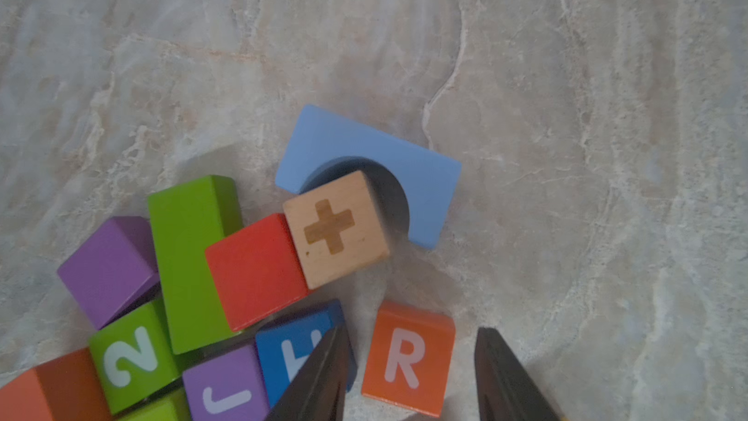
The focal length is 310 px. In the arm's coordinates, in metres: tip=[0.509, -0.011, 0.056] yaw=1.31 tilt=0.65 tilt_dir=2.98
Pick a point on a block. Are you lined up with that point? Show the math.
Block: pixel (413, 338)
Spot straight below the gripper: (416, 321)
Gap right in the image ≈ -0.001 m
Gap up in the image ≈ -0.005 m
Image right, in the arm's axes = (cos(yaw), sin(yaw)) = (cos(1.31), sin(1.31)) = (0.258, 0.966)
Image up, in the arm's axes = (-sin(yaw), cos(yaw)) = (-0.966, 0.258)
Move = gap right * image right + gap up * image up = -0.001 * (0.258, 0.966) + (-0.005) * (-0.966, 0.258) = (0.005, -0.002) m
Target = tip + move = (0.509, -0.011) + (0.005, -0.002) = (0.514, -0.013) m
Distance to move = sqrt(0.005^2 + (-0.002)^2) = 0.005 m
Lined up (within 0.02 m)? 0.005 < 0.02, so yes
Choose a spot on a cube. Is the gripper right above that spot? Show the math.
Cube: pixel (108, 272)
Spot straight below the gripper: (416, 321)
Gap right in the image ≈ -0.125 m
Gap up in the image ≈ 0.015 m
Image right, in the arm's axes = (cos(yaw), sin(yaw)) = (cos(1.31), sin(1.31)) = (0.258, 0.966)
Image up, in the arm's axes = (-sin(yaw), cos(yaw)) = (-0.966, 0.258)
Move = gap right * image right + gap up * image up = -0.125 * (0.258, 0.966) + 0.015 * (-0.966, 0.258) = (-0.047, -0.117) m
Target = tip + move = (0.509, -0.011) + (-0.047, -0.117) = (0.462, -0.128) m
Distance to move = sqrt((-0.047)^2 + (-0.117)^2) = 0.126 m
Lined up (within 0.02 m)? 0.126 >= 0.02, so no
